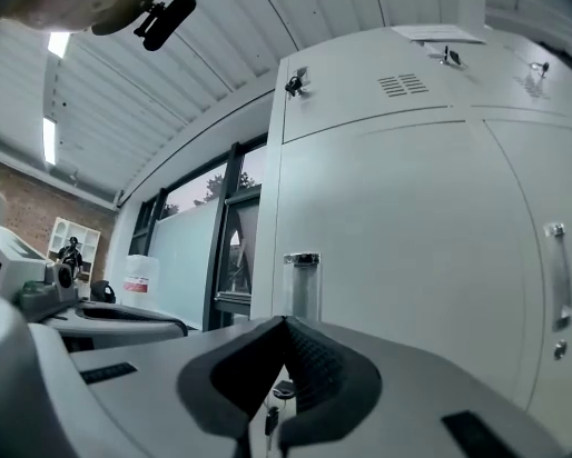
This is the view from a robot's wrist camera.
Report the depth value at the spot at pixel x=225, y=162. Reply in plain English.
The distance between the lens and the spot at pixel x=225, y=162 is 1.74 m.
Estimate the distance that separates the spot at pixel x=433, y=175 and the spot at pixel x=347, y=257. Reply in plain English.
From the spot at pixel x=433, y=175 to the spot at pixel x=347, y=257 it is 0.12 m.
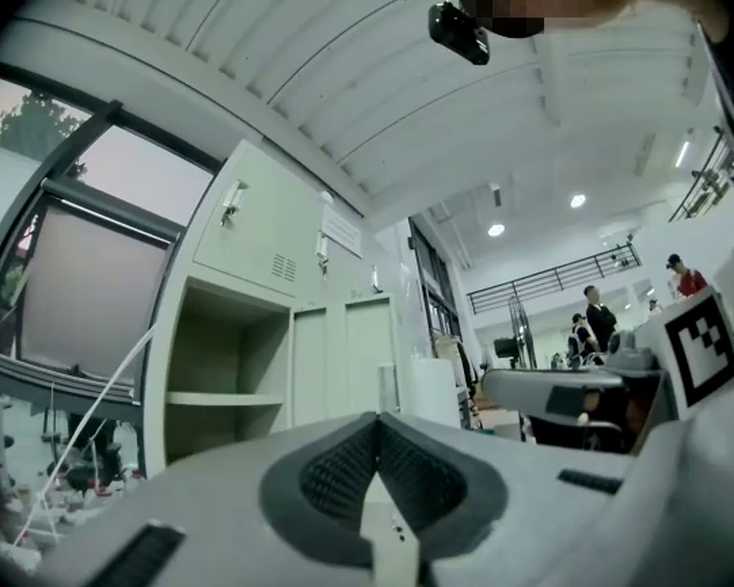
Report the depth value at the spot at pixel x=404, y=256. Reply in plain English.
The distance between the lens and the spot at pixel x=404, y=256 is 2.60 m.
Estimate the distance that separates the spot at pixel x=532, y=312 and the railed mezzanine at x=559, y=275. Reply in plain English.
From the spot at pixel x=532, y=312 to the railed mezzanine at x=559, y=275 it is 1.43 m.
